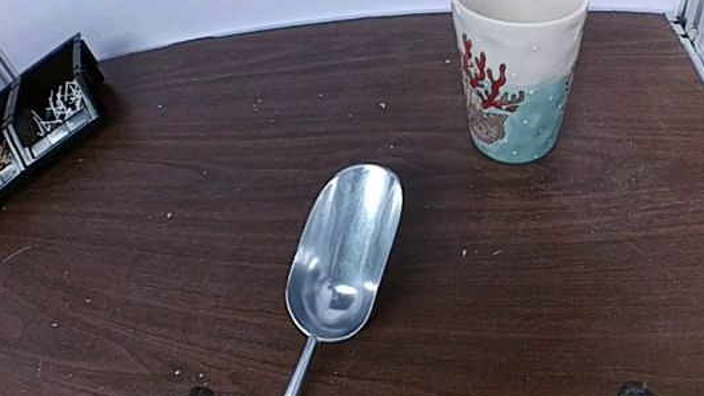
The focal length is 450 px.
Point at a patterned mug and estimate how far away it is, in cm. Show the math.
Location: (519, 10)
Edge pixels: (460, 54), (572, 68)
Apparent size = √((572 − 460)² + (68 − 54)²) = 113 px
Actual size ≈ 7.5 cm
Depth = focal length × actual size ÷ apparent size = 450 × 7.5 ÷ 113 = 29.9 cm
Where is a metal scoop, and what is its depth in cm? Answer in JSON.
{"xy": [351, 227], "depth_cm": 28.6}
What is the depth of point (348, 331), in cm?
26.5
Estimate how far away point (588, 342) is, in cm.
26.2
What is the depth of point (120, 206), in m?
0.391
